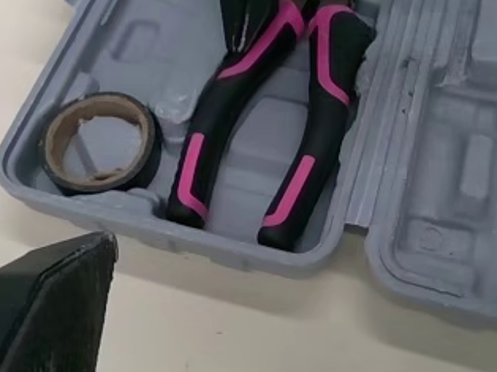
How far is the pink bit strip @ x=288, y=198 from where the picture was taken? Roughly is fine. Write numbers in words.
nineteen centimetres
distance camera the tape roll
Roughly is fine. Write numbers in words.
twenty-one centimetres
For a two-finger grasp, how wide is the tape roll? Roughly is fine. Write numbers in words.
four centimetres
